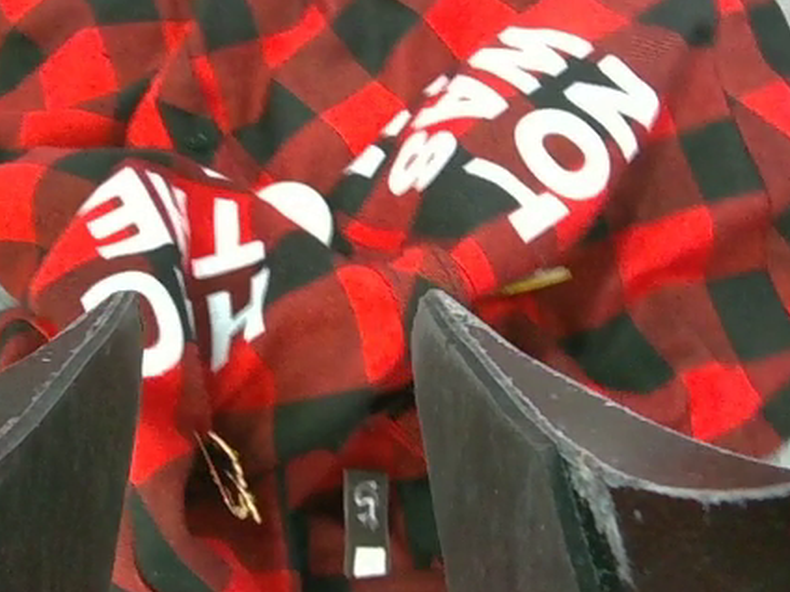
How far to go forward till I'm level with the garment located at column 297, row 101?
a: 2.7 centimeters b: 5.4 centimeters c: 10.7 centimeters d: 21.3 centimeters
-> d
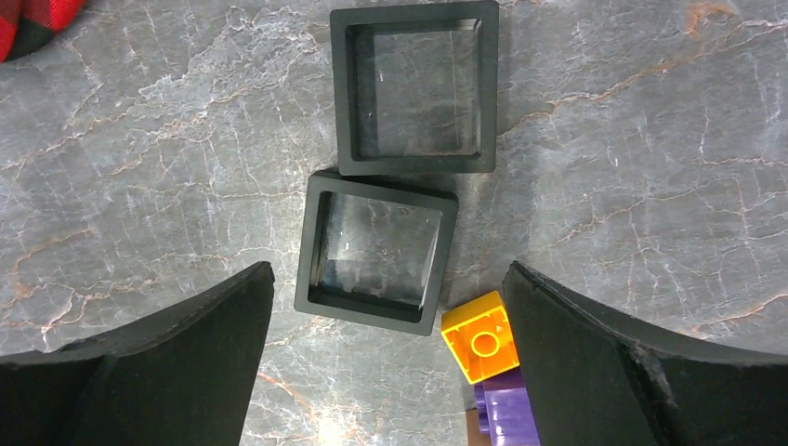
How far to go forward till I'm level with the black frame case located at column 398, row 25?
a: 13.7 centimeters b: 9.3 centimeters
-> b
